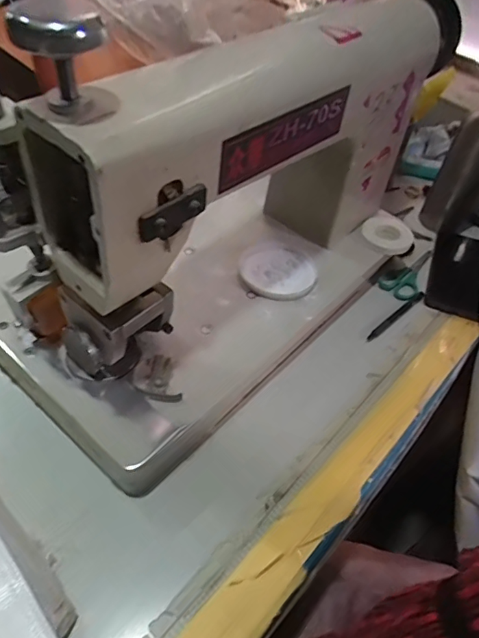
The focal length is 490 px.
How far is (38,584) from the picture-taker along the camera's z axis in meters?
0.362

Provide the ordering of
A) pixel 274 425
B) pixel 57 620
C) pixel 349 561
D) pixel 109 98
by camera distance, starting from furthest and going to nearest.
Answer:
pixel 349 561 → pixel 274 425 → pixel 57 620 → pixel 109 98

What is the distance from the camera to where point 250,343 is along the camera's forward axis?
1.714ft

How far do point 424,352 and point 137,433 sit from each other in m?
0.362

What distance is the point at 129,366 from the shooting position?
1.544ft

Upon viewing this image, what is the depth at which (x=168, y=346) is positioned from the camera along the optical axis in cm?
49.0

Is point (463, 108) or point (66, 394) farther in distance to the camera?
point (463, 108)

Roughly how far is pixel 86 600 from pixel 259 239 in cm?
42.7

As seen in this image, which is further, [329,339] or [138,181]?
[329,339]

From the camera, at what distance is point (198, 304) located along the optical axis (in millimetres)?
535

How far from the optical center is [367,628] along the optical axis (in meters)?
0.374

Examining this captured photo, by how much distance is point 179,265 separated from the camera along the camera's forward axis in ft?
1.926

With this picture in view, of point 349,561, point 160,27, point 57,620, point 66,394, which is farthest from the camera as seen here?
point 160,27

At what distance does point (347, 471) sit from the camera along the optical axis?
48.1 centimetres

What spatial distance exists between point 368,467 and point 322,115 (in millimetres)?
334

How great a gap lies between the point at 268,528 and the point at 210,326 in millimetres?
206

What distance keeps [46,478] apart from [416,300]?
1.630 ft

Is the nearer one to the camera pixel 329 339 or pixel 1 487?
pixel 1 487

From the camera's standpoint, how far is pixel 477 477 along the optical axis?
2.275 ft

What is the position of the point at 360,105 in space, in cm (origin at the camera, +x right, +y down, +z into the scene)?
(11.8, -20.9, 48.7)

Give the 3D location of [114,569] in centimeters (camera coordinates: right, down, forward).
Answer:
(-10.4, 20.9, 39.9)

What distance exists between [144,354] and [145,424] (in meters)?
0.078

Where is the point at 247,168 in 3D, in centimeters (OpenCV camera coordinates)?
(0.6, -11.8, 38.8)
